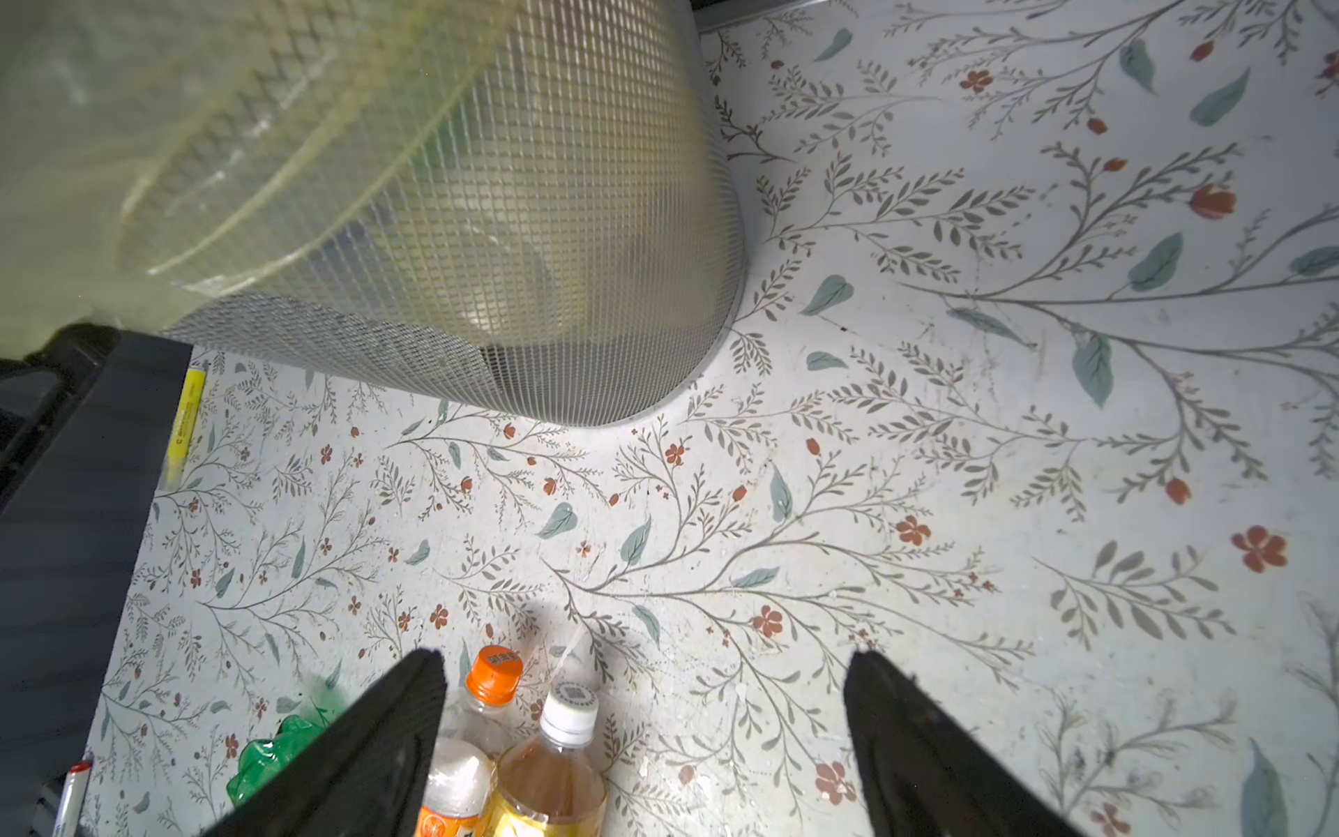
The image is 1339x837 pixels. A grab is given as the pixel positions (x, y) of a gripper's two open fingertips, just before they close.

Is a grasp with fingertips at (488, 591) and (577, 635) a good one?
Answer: No

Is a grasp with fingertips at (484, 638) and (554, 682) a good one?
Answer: Yes

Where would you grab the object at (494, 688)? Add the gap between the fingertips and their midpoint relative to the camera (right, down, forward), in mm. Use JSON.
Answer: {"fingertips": [[492, 714], [531, 619]], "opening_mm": 63, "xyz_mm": [-89, 155, 305]}

